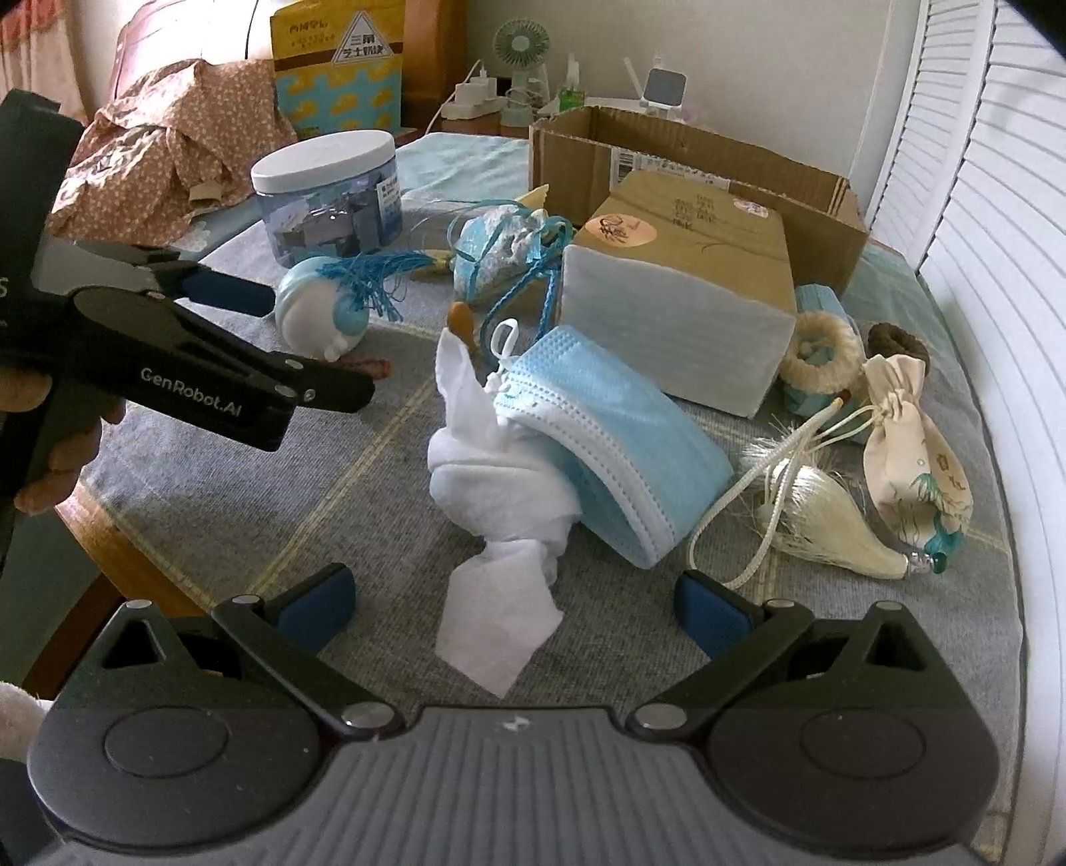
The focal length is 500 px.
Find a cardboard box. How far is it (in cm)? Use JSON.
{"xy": [675, 275], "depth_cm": 17.5}
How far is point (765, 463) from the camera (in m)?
0.17
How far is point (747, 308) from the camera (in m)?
0.17
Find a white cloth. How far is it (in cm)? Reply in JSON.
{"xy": [498, 482], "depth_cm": 14.1}
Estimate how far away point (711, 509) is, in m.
0.16
